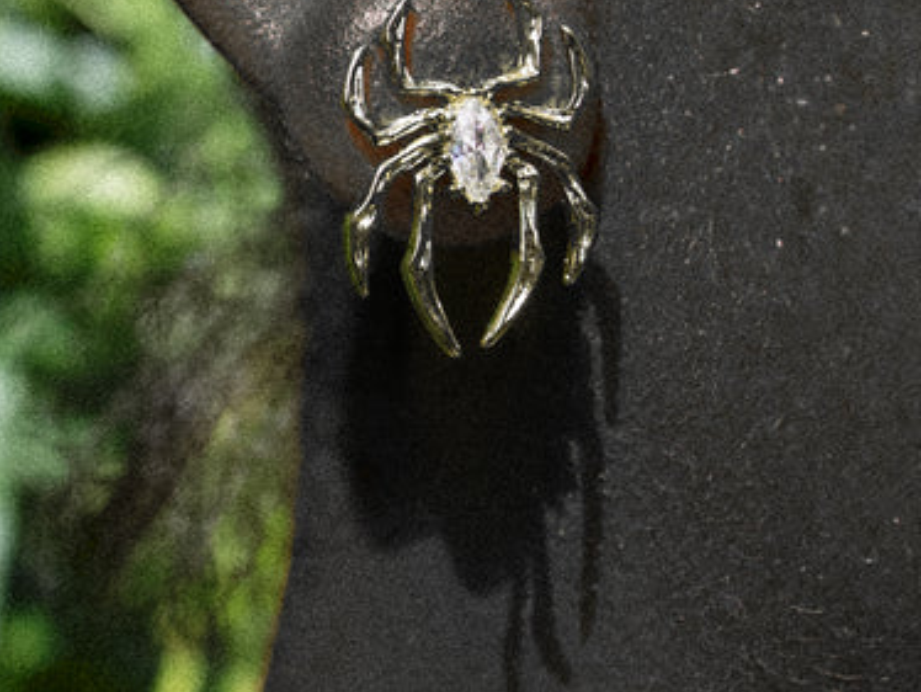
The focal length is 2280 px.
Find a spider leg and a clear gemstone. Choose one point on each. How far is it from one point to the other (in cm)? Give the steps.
Spider leg: at (424, 262), depth ≈ 15.7 cm
Clear gemstone: at (476, 148), depth ≈ 15.5 cm
Difference in the image plane ≈ 0.9 cm
Depth difference = 15.7 − 15.5 = 0.2 cm
Distance = √(difference in the image plane² + depth difference²) = √(0.9² + 0.2²) = 0.9 cm
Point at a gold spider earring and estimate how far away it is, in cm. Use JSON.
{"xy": [469, 163], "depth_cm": 15.5}
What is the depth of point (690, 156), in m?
0.158
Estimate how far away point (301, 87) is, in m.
0.158
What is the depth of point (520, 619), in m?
0.168
